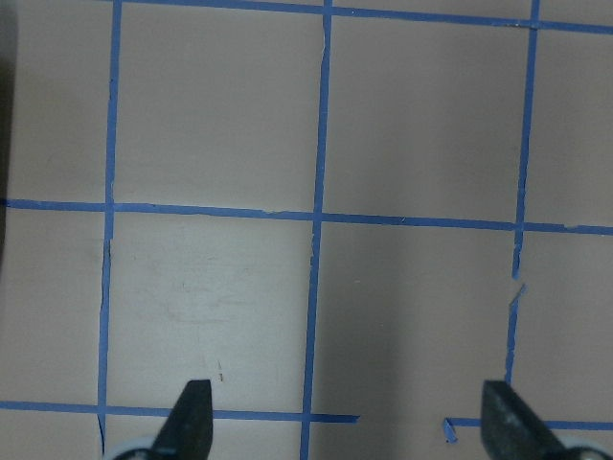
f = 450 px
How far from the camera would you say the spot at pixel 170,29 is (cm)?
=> It's about 48.7 centimetres away.
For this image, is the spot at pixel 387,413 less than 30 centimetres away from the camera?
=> No.
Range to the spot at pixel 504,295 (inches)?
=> Estimated at 21.3 inches.
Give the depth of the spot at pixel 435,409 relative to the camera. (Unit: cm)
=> 55.0 centimetres or so.
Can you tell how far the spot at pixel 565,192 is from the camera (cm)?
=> The depth is 52.8 centimetres.
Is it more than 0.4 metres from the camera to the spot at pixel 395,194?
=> Yes.
